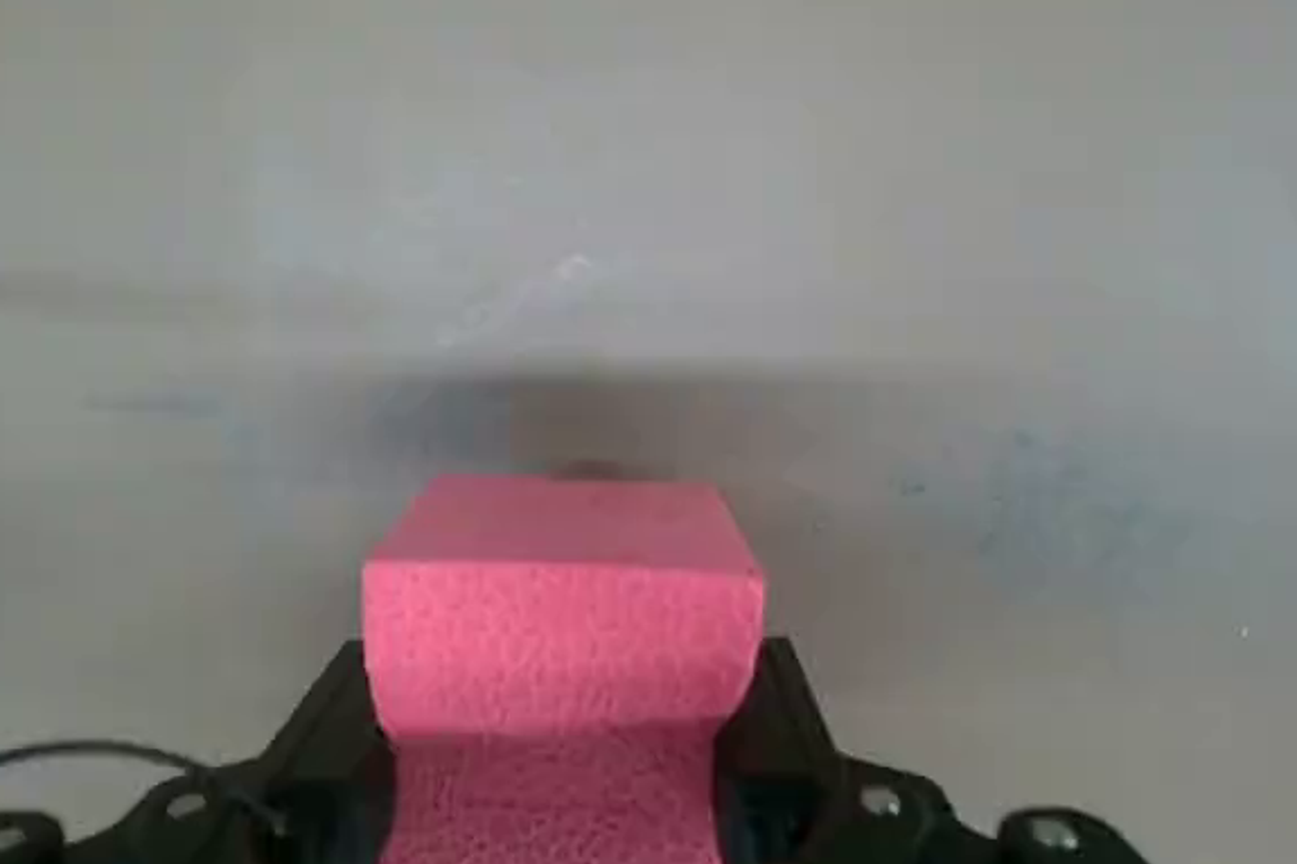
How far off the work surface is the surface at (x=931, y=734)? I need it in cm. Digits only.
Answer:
0.0
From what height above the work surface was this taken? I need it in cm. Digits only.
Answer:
27.5
